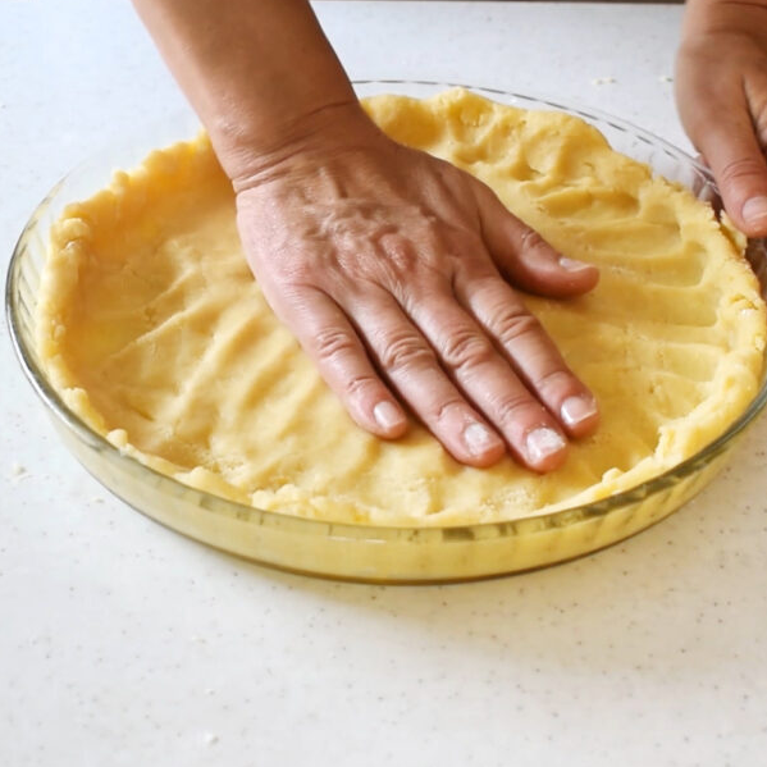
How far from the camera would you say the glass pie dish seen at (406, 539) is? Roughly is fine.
~67 centimeters

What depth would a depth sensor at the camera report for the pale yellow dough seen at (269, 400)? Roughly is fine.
~75 centimeters

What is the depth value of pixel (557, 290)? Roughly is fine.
~78 centimeters

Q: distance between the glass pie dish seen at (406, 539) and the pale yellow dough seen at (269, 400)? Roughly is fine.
~11 centimeters

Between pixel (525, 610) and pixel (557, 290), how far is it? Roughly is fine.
~15 centimeters

